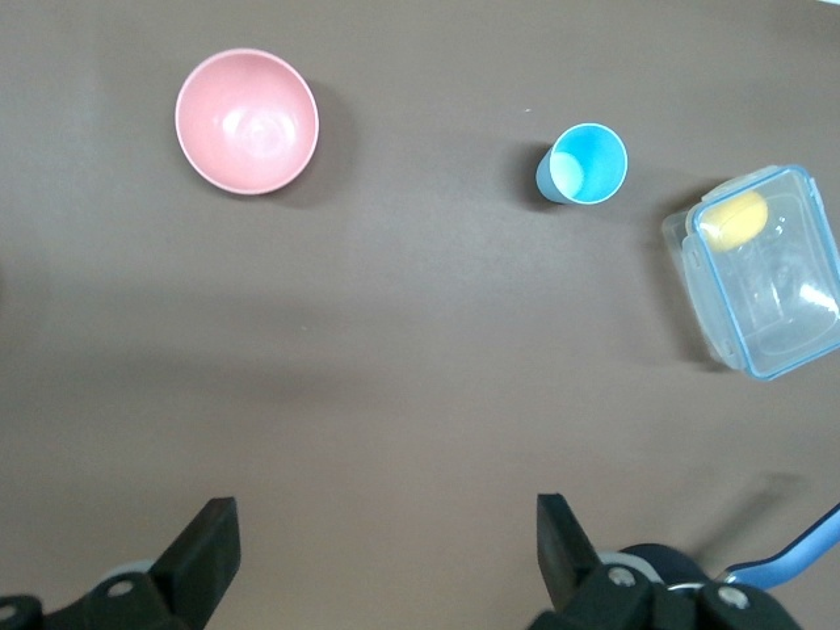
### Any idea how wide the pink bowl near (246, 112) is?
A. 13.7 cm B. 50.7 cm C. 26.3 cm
A

